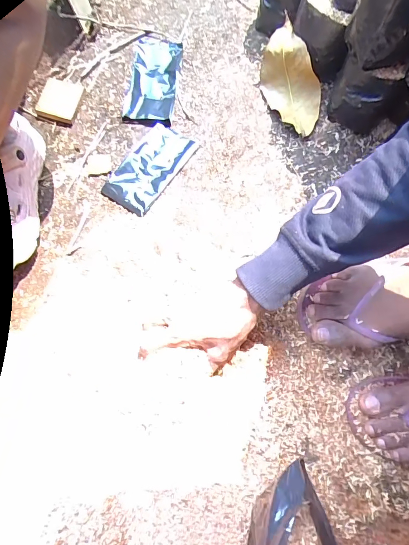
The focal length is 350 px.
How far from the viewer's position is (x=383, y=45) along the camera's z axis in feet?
1.370

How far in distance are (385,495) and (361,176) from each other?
385 mm

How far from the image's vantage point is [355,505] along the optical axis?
415 millimetres

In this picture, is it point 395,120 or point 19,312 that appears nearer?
point 19,312

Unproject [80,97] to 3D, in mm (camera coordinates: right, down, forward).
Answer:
(-195, -275, 543)

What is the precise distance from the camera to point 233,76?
22.46 inches

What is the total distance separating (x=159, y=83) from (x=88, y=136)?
14.3 centimetres

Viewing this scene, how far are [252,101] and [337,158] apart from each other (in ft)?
0.545

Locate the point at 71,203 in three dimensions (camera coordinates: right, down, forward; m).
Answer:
(-0.192, -0.100, 0.499)

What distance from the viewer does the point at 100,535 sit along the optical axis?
1.103 feet

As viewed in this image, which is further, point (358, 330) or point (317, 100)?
point (317, 100)

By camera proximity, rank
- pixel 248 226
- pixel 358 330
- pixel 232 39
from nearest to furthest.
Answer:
1. pixel 358 330
2. pixel 248 226
3. pixel 232 39

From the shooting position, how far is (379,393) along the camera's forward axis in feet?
1.438

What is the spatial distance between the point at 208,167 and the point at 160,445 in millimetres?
388

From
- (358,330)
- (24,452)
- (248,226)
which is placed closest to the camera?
(24,452)

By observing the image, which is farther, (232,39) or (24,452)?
(232,39)

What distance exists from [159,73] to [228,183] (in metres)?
0.220

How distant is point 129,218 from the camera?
1.637 ft

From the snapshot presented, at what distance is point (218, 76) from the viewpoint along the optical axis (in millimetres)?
573

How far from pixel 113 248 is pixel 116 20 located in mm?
412

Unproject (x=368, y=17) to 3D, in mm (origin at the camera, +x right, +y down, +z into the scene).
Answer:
(190, -296, 401)

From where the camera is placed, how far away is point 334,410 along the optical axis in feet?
1.462

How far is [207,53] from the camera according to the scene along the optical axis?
0.588 metres
